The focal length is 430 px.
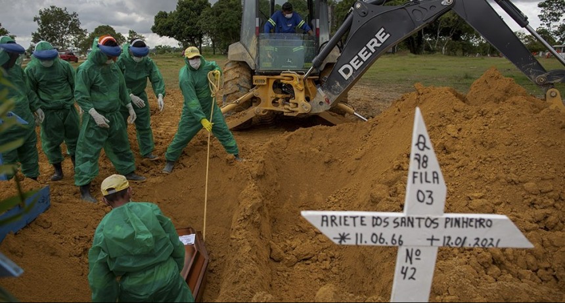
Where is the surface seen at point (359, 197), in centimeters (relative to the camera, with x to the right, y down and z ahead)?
(84, 51, 472)

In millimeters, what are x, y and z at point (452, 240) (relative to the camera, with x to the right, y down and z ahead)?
(872, 457, 2189)

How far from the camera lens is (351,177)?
5.31m

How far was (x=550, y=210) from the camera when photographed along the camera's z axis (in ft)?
12.4

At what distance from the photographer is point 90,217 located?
4.71m

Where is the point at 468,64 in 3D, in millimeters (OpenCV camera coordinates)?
(9875, -4614, 22781)

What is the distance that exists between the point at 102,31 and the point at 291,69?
137ft

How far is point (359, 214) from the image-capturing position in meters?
2.15

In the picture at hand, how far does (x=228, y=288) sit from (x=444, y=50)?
40090mm

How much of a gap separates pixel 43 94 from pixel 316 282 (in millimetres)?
4103

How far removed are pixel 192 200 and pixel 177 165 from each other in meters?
1.05

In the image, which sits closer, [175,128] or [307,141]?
[307,141]

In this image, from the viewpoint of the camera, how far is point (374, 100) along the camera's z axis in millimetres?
11250

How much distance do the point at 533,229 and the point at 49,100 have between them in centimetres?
552

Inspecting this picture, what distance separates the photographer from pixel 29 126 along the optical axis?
5145mm

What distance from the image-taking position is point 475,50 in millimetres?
41438

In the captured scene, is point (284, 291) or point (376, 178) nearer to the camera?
point (284, 291)

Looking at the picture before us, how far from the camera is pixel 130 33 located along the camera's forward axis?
37.3 m

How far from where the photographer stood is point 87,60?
5.08 meters

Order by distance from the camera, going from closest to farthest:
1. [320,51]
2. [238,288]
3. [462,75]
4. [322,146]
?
[238,288] < [322,146] < [320,51] < [462,75]

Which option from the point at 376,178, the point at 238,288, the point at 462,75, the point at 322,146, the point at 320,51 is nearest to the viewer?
the point at 238,288

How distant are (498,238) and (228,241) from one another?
2.87 m

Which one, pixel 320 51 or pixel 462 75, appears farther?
pixel 462 75
